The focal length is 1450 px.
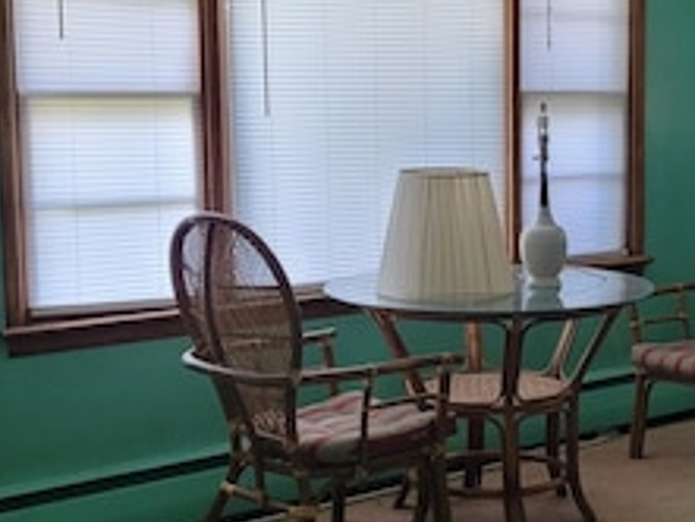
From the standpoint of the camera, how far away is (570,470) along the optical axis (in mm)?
4626

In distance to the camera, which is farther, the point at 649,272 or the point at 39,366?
the point at 649,272

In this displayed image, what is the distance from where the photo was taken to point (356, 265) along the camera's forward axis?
5.18 meters

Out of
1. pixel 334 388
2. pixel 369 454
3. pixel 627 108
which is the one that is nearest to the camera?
pixel 369 454

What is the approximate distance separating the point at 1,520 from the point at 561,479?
5.65ft

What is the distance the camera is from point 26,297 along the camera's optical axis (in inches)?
177

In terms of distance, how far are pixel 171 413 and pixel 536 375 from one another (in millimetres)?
1166

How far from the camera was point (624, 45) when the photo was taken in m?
5.80

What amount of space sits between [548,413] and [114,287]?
1406 millimetres

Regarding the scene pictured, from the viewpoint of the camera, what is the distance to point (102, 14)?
453 cm

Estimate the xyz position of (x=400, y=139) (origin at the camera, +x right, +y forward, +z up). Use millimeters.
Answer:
(192, 5203, 429)

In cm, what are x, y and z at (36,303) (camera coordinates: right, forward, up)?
(-90, 453, -13)

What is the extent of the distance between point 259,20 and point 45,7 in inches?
27.7

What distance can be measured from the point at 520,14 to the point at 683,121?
1013 mm

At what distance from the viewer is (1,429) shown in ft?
14.7

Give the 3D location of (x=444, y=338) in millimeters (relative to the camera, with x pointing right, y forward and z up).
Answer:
(355, 5320, -281)

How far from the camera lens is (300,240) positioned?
16.5 ft

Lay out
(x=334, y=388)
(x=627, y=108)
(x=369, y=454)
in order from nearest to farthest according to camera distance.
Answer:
1. (x=369, y=454)
2. (x=334, y=388)
3. (x=627, y=108)

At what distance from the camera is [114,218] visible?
4.64 metres

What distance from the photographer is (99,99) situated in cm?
456

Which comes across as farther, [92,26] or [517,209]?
[517,209]

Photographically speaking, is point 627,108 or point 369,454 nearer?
point 369,454

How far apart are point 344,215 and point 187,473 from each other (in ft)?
3.37
